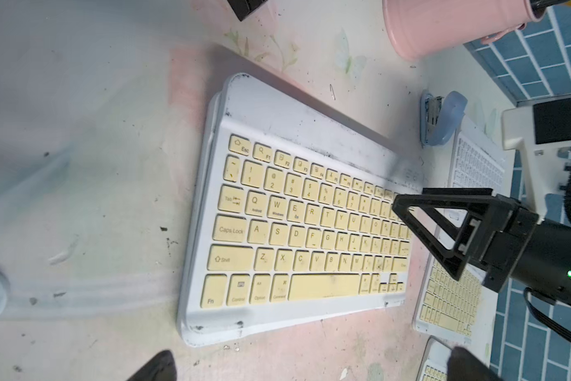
Right now, the white keyboard seen at <299, 252> is 11.3 centimetres from the gripper tips.
